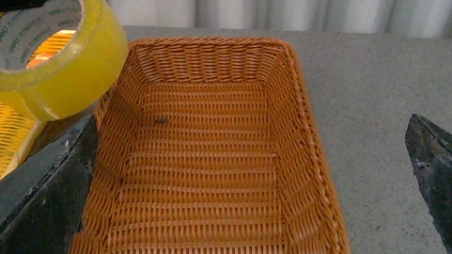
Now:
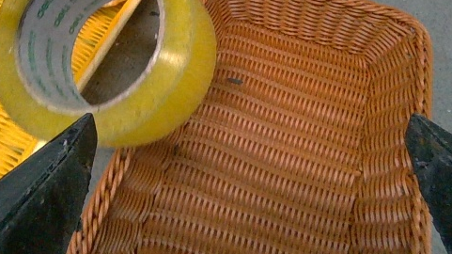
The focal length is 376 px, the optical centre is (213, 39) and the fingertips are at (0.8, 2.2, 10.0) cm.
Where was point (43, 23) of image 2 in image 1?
[2, 46]
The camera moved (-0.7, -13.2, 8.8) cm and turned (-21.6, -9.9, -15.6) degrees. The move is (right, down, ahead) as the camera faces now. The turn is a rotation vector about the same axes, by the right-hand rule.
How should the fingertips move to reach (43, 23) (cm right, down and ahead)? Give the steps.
Same point in image 1: (2, 46)
Lens distortion: small
With the camera's turn undone = (2, 46) rotated by (21.6, 9.9, 15.6) degrees = (91, -146)
Disparity in y = -146 − 23 = -169 px
Pixels from centre = -146 − 39 = -185 px
Depth = (focal length × move down − pixels from centre × move ahead) ÷ disparity = (376 × (-13.2) − (-185) × 8.8) ÷ (-169) = (-4963.2 − (-1628)) ÷ (-169) = -3335.2 ÷ (-169) = 19.7 cm
Right of the camera = (x − centre x) × depth ÷ focal length = (43 − 213) × 19.7 ÷ 376 = -8.9 cm
Down from the camera = (y − centre y) × depth ÷ focal length = (23 − 39) × 19.7 ÷ 376 = -0.8 cm
Offset = (right, down, depth) − fingertips = (-8.9, -0.8, 19.7) − (0.8, 2.2, 10.0) = (-9.7, -3.0, 9.7) cm
Would closing now pinch that exact spot? no
